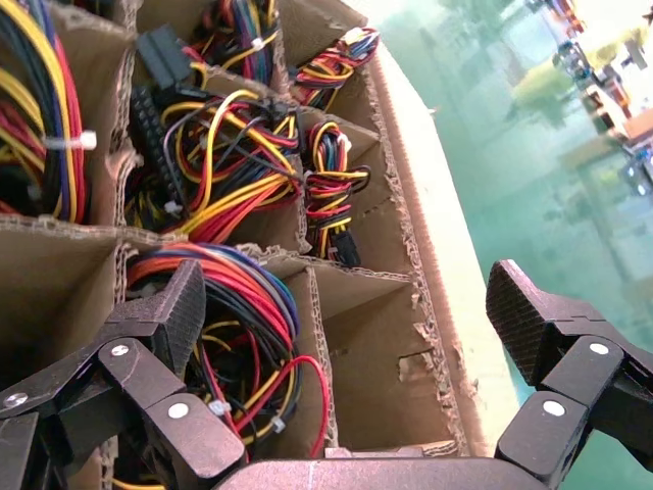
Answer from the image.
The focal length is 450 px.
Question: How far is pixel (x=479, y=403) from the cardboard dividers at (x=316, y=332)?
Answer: 100 mm

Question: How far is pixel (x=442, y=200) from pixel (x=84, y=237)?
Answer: 235 mm

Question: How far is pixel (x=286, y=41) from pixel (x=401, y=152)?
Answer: 119 mm

